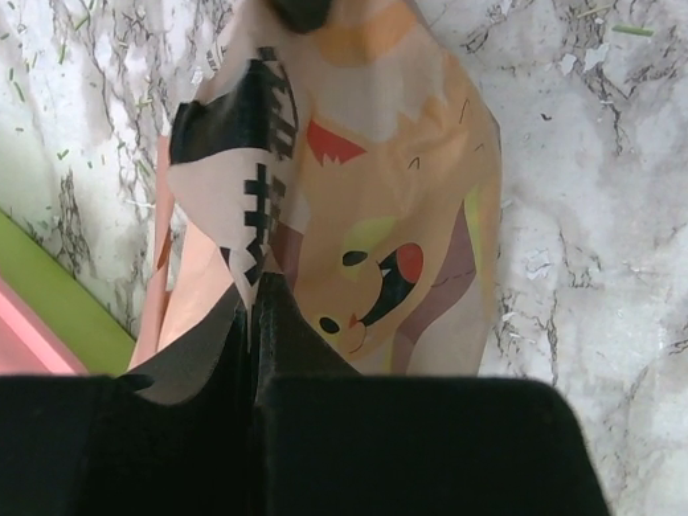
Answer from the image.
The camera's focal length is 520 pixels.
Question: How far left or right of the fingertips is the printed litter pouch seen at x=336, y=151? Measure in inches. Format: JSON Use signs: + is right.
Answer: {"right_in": 0.9}

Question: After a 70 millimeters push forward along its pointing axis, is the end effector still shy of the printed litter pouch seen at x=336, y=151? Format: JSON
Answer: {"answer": false}

